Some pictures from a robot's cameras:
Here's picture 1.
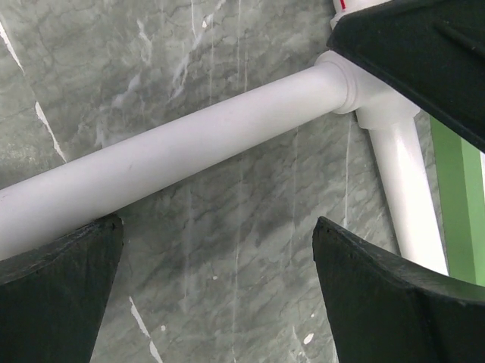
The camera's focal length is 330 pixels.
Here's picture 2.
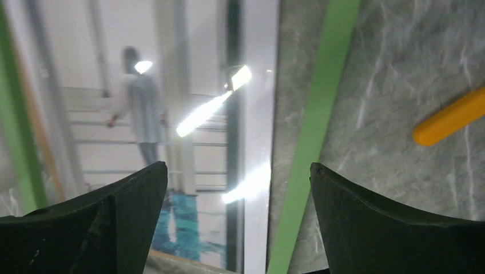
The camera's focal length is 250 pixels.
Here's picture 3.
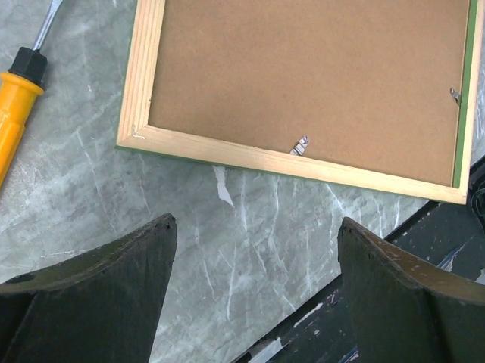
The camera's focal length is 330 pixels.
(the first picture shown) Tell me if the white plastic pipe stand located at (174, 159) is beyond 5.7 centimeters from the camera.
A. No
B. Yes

B.

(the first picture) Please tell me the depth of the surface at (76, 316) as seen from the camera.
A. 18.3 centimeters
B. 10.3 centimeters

B.

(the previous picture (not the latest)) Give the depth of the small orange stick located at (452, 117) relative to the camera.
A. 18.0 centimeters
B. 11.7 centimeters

A.

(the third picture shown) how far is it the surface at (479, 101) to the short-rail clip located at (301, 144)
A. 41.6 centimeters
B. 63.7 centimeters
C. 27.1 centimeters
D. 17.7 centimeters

C.

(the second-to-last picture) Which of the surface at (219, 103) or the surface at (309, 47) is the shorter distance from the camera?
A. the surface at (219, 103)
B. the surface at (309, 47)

B.

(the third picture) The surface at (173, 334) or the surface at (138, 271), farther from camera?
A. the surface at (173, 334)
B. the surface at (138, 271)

A.

